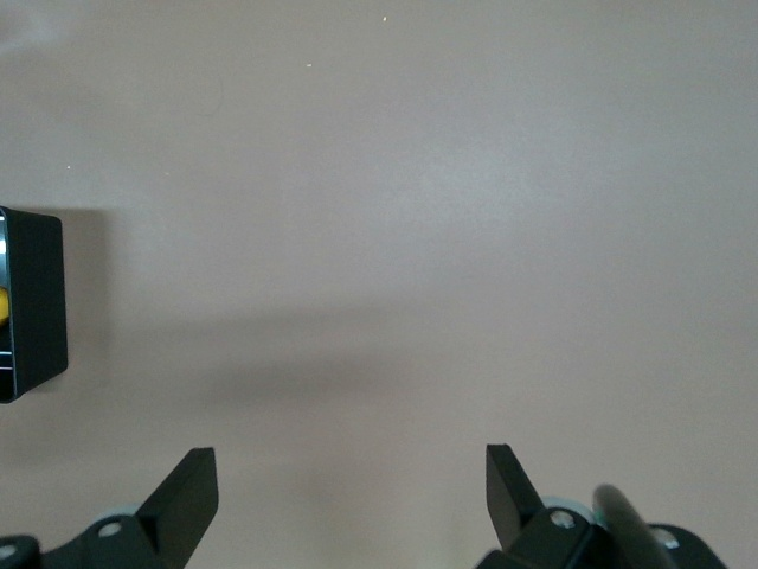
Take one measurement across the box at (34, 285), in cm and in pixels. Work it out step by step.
Real span ≈ 22.5 cm
Opposite edges: (34, 213), (34, 388)
Span in pixels = 388 − 213 = 175 px
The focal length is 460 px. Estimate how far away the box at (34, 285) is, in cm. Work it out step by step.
Distance = focal length × real span ÷ span in pixels = 460 × 22.5 ÷ 175 = 59.1 cm
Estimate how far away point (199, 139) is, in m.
0.615
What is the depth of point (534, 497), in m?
0.115
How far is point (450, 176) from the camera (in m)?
0.604
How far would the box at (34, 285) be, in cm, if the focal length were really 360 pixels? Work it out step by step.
Distance = focal length × real span ÷ span in pixels = 360 × 22.5 ÷ 175 = 46.3 cm
